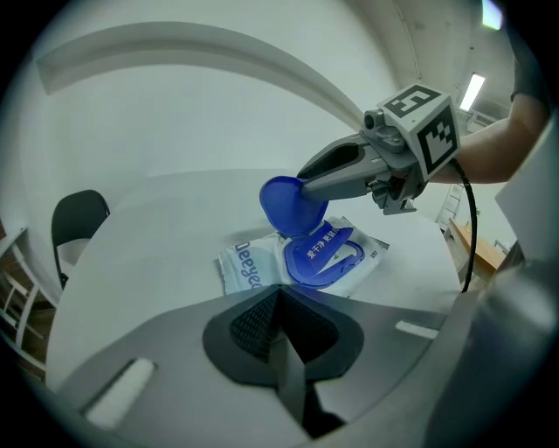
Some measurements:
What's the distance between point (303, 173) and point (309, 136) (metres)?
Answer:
The distance is about 1.031 m.
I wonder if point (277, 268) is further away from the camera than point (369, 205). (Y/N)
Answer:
N
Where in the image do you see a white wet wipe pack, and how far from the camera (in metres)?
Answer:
(246, 268), 0.129 m
